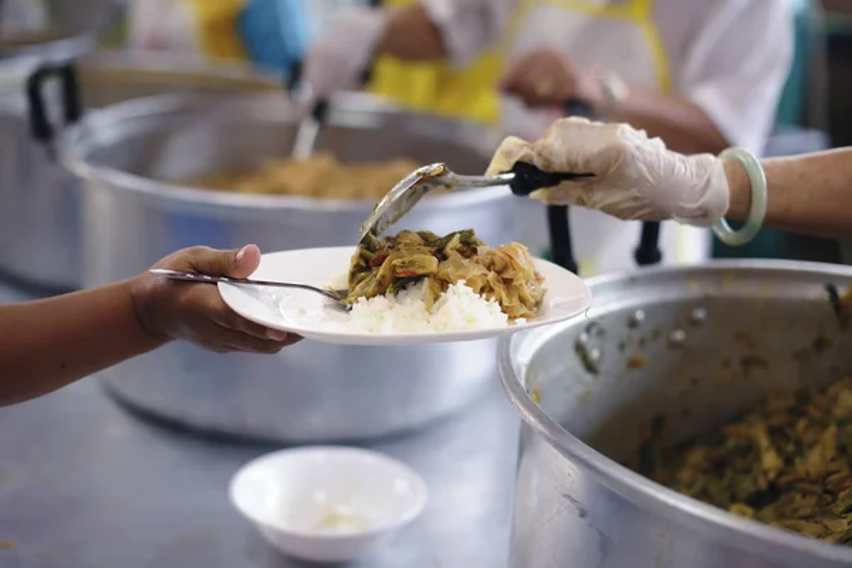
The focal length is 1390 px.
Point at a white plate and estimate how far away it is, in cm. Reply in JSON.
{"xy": [332, 321], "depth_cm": 87.5}
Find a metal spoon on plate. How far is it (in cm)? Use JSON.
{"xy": [249, 281], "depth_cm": 89.4}
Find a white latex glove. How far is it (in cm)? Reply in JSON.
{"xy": [622, 173], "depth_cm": 98.1}
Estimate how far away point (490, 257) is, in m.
0.934
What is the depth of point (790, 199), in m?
1.029
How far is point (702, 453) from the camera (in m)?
1.127
